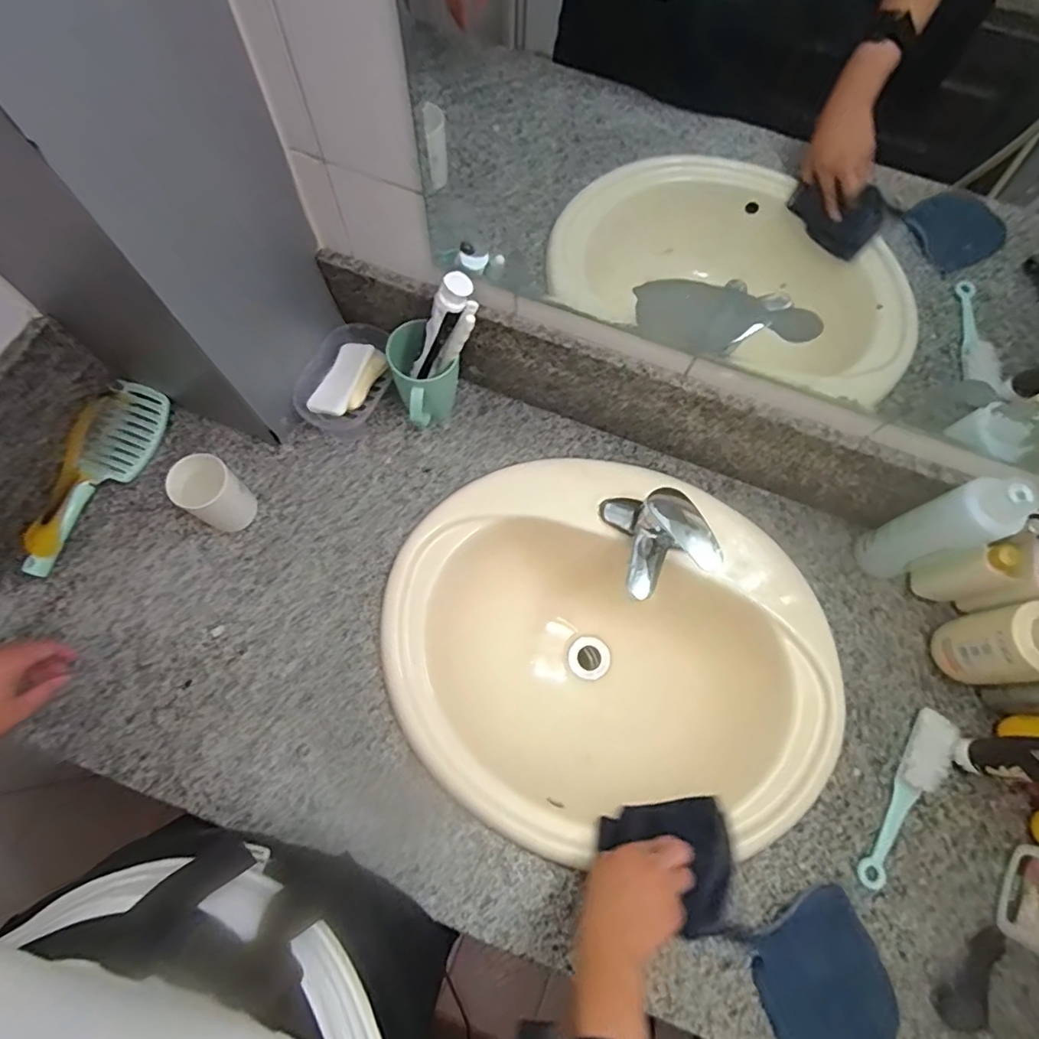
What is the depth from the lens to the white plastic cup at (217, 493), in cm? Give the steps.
Edges: (171, 467), (255, 518)
Physical size across the view ≈ 11.2 cm
Size in the image = √((255 − 171)² + (518 − 467)²) = 98 px
Focal length ≈ 570 px
Distance from the camera = focal length × physical size / size in the image = 570 × 11.2 / 98 = 65.1 cm
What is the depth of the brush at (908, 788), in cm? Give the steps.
Edges: (944, 716), (874, 892)
Physical size across the view ≈ 20.8 cm
Size in the image = √((944 − 874)² + (892 − 716)²) = 189 px
Distance from the camera = focal length × physical size / size in the image = 570 × 20.8 / 189 = 62.7 cm
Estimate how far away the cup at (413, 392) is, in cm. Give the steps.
Edges: (403, 323), (445, 422)
Physical size across the view ≈ 13.2 cm
Size in the image = √((445 − 403)² + (422 − 323)²) = 108 px
Distance from the camera = focal length × physical size / size in the image = 570 × 13.2 / 108 = 69.7 cm
